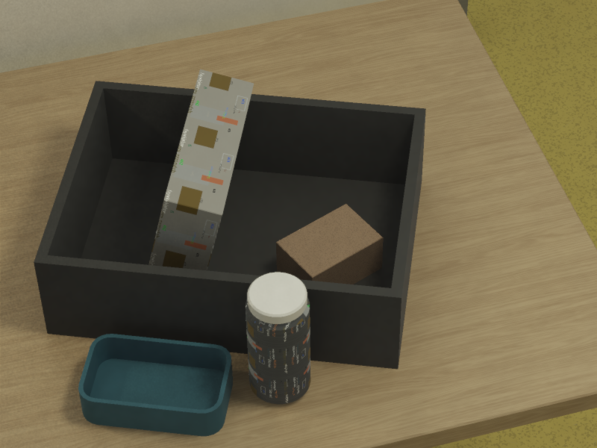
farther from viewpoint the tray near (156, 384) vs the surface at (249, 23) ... the surface at (249, 23)
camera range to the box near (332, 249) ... 188 cm
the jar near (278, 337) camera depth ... 171 cm
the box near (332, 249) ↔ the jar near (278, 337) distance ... 20 cm
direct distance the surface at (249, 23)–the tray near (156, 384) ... 66 cm
